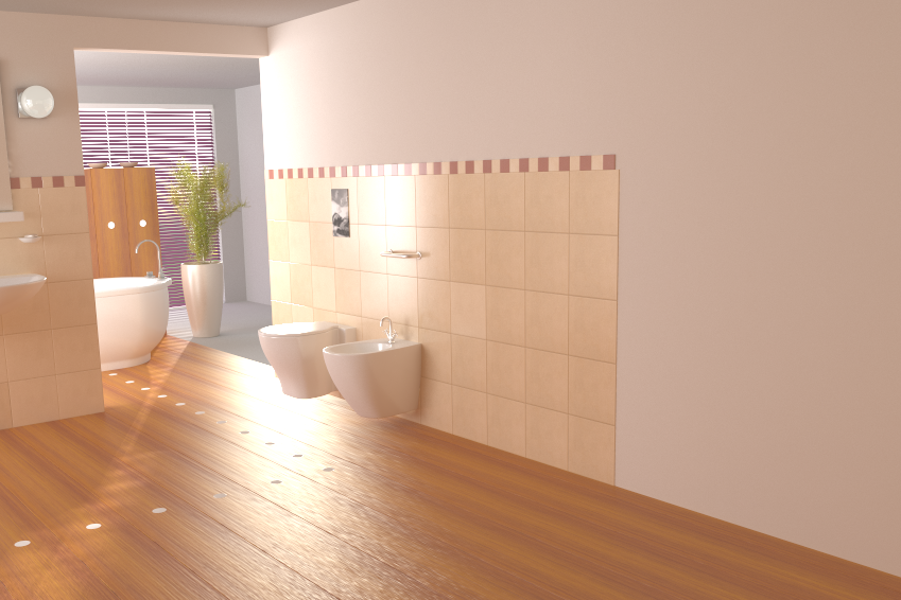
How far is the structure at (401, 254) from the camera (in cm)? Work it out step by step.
Edges: (380, 253), (422, 255)
Actual size: about 22.2 cm
Size in the image = sqrt((422 - 380)^2 + (255 - 253)^2) = 42 px
Focal length: about 940 px
Depth = focal length * actual size / size in the image = 940 * 22.2 / 42 = 496.9 cm
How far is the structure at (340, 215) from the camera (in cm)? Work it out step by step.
Edges: (339, 188), (341, 236)
Actual size: about 28.2 cm
Size in the image = sqrt((341 - 339)^2 + (236 - 188)^2) = 48 px
Depth = focal length * actual size / size in the image = 940 * 28.2 / 48 = 552.2 cm
